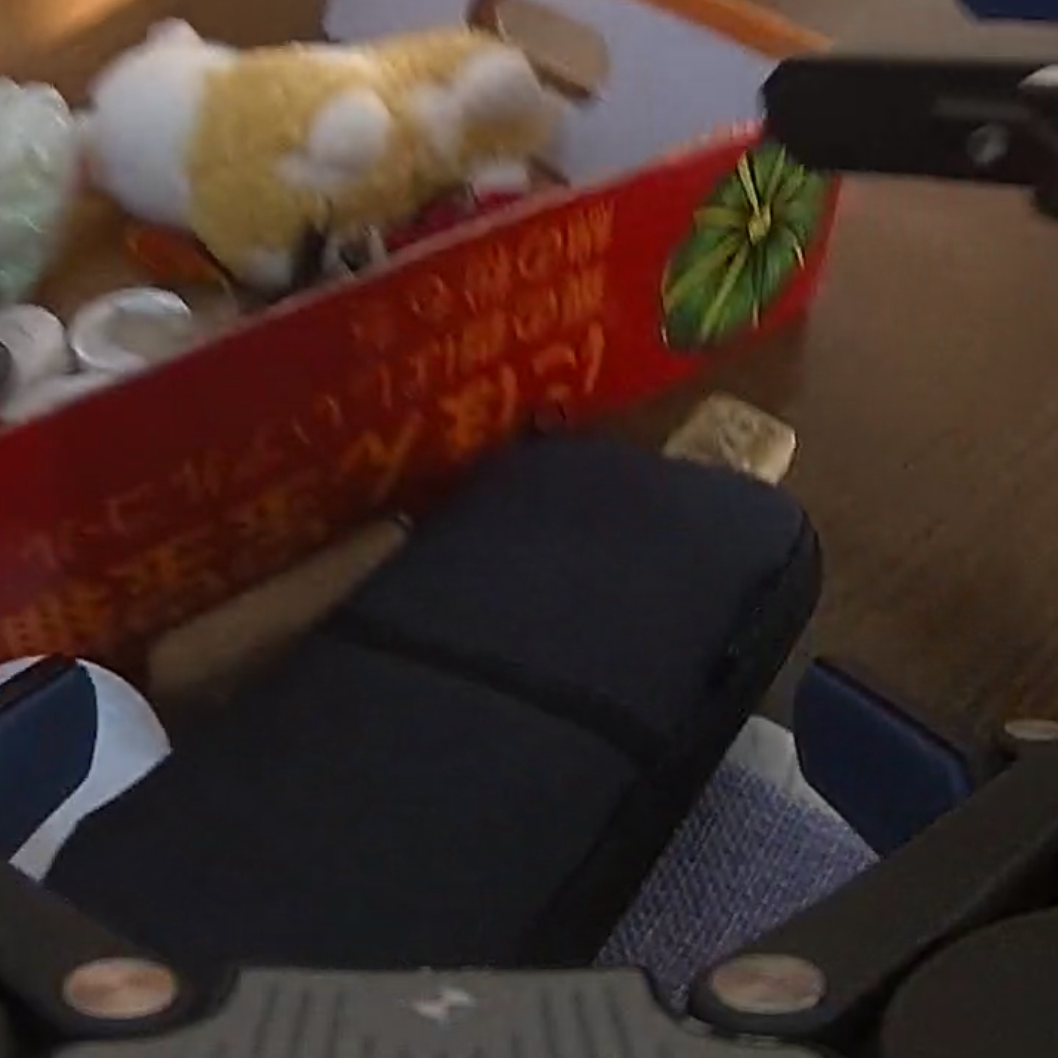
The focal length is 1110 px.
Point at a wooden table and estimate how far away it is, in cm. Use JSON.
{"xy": [1048, 444], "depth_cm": 24.7}
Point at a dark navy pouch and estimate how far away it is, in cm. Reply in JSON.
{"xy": [545, 681], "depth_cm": 14.7}
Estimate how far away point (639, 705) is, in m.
0.143
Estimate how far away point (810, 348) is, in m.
0.275
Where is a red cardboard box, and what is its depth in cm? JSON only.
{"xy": [101, 533], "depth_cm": 17.1}
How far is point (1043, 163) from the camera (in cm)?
12.2
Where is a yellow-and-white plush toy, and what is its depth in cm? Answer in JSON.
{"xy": [308, 133], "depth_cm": 24.9}
